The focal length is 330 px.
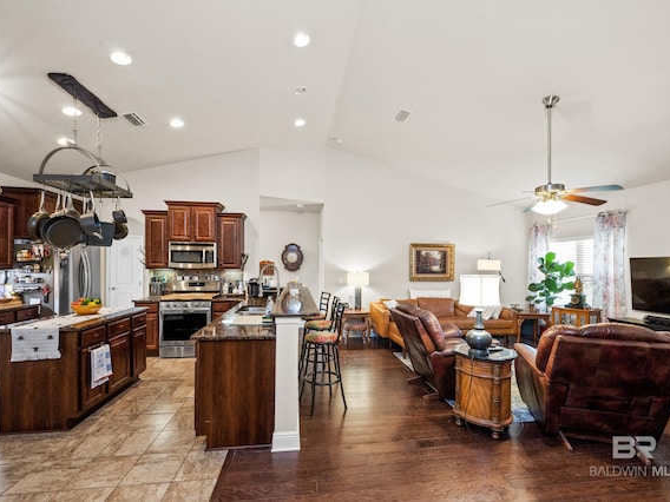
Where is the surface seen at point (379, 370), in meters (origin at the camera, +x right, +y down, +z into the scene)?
(0.62, 1.67, 4.57)

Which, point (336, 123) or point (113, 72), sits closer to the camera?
point (113, 72)

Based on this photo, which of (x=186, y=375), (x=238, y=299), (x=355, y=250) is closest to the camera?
(x=186, y=375)

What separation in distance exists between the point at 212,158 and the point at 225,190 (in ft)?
2.10

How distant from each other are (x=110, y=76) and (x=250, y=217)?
3.28 meters

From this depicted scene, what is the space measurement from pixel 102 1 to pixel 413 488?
395 cm

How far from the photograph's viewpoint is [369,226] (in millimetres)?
6828

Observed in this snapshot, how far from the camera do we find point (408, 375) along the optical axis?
4368 millimetres

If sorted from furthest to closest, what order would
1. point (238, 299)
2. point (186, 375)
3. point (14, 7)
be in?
point (238, 299) → point (186, 375) → point (14, 7)

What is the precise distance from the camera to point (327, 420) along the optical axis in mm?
3114

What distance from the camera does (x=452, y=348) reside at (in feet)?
11.5

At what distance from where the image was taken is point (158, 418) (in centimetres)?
307

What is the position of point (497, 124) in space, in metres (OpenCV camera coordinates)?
(2.09, -1.64, 4.23)

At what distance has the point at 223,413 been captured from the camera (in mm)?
2598

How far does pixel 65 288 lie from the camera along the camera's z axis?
5.00 m

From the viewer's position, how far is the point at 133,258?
6296 millimetres

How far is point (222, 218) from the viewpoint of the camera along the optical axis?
18.9ft

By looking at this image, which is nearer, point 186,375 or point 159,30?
point 159,30

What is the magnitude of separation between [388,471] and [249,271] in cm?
450

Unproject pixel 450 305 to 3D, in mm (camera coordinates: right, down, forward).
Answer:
(2226, 1059, 6341)

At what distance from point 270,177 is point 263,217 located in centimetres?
173

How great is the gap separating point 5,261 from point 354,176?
566 centimetres

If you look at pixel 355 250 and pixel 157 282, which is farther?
pixel 355 250
